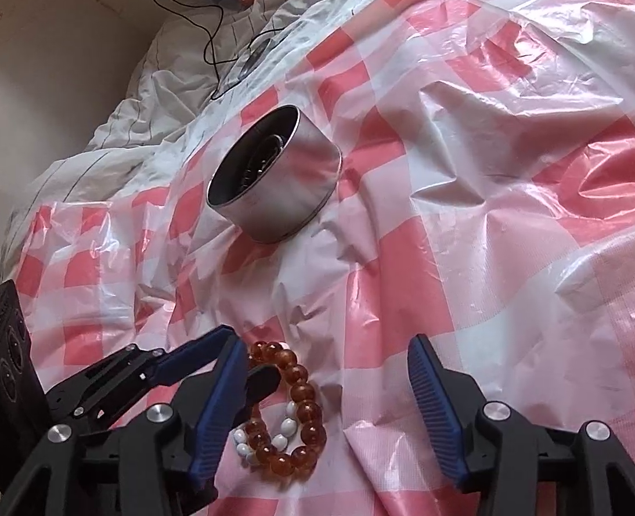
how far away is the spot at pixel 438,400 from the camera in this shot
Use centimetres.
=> 8.5 centimetres
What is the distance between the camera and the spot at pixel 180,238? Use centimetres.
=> 38.0 centimetres
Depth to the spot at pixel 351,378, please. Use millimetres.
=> 146 millimetres
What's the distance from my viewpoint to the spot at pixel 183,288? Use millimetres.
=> 331 millimetres
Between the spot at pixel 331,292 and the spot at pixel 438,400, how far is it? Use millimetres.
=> 105 millimetres
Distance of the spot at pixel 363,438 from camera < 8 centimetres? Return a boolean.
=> False
